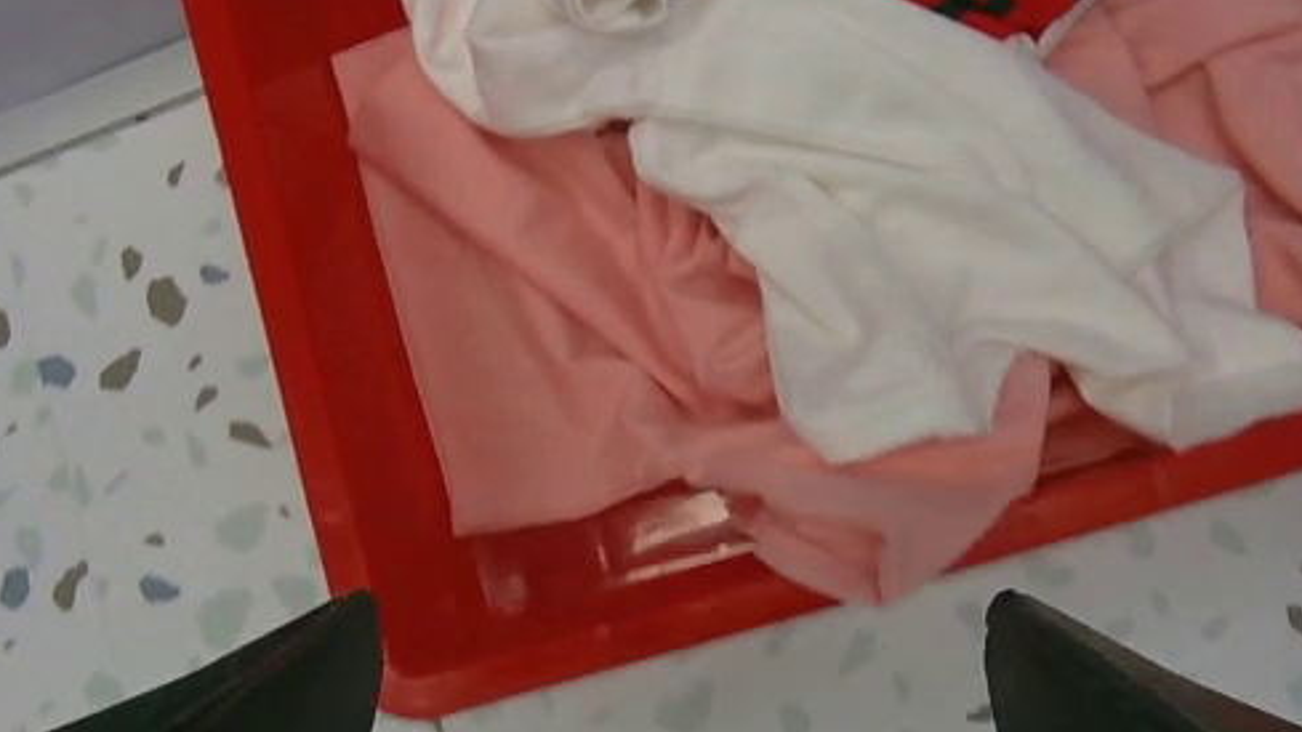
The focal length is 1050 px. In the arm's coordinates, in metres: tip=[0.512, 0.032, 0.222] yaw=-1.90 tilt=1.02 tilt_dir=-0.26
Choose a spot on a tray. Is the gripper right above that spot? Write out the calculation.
Tray: pixel (272, 161)
Where the gripper would land: (745, 629)
Error right in the picture ≈ -0.134 m
Error up in the picture ≈ 0.134 m
Picture right, in the arm's axes = (cos(yaw), sin(yaw)) = (cos(-1.90), sin(-1.90)) = (-0.323, -0.946)
Picture up, in the arm's axes = (-sin(yaw), cos(yaw)) = (0.946, -0.323)
Move = error right × picture right + error up × picture up = -0.134 × (-0.323, -0.946) + 0.134 × (0.946, -0.323) = (0.170, 0.083) m
New position = tip + move = (0.512, 0.032) + (0.170, 0.083) = (0.682, 0.115) m
Distance to move = √(0.170² + 0.083²) = 0.189 m
Lined up (within 0.02 m)? 0.189 ≥ 0.02, so no
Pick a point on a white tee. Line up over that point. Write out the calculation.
White tee: pixel (882, 214)
Where the gripper would land: (745, 629)
Error right in the picture ≈ 0.040 m
Error up in the picture ≈ 0.116 m
Picture right, in the arm's axes = (cos(yaw), sin(yaw)) = (cos(-1.90), sin(-1.90)) = (-0.323, -0.946)
Picture up, in the arm's axes = (-sin(yaw), cos(yaw)) = (0.946, -0.323)
Move = error right × picture right + error up × picture up = 0.040 × (-0.323, -0.946) + 0.116 × (0.946, -0.323) = (0.097, -0.075) m
New position = tip + move = (0.512, 0.032) + (0.097, -0.075) = (0.609, -0.043) m
Distance to move = √(0.097² + (-0.075)²) = 0.123 m
Lined up to begin with (within 0.02 m)? 0.123 ≥ 0.02, so no
